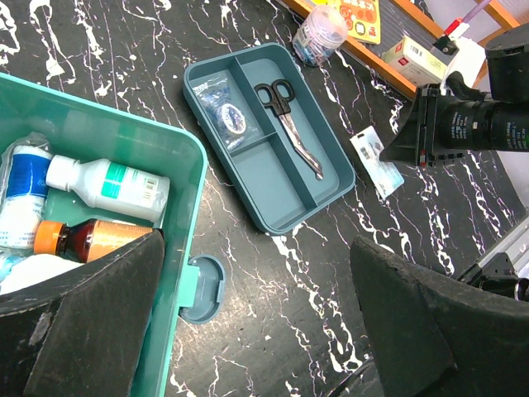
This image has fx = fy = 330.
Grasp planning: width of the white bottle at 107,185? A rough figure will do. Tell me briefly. Close to 4 cm.
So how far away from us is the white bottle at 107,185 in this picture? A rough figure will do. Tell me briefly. About 28 cm from the camera.
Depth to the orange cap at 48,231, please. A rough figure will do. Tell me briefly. It's 26 cm away.
